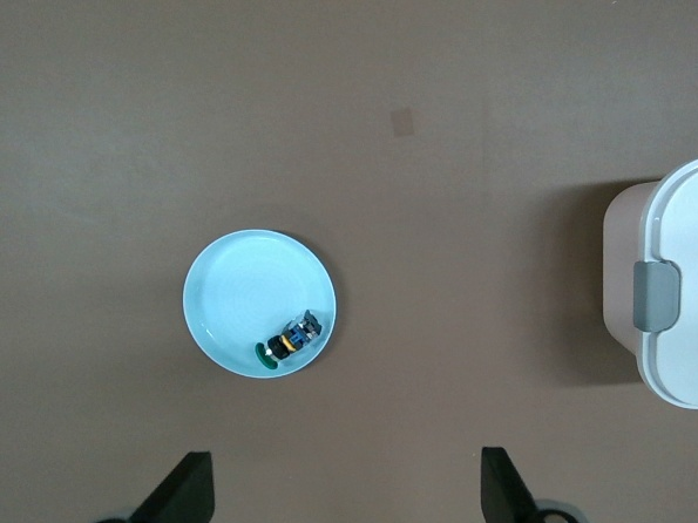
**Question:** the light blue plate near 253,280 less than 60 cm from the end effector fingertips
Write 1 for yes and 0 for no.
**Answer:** 1

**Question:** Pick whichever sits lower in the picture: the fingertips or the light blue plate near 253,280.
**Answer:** the fingertips

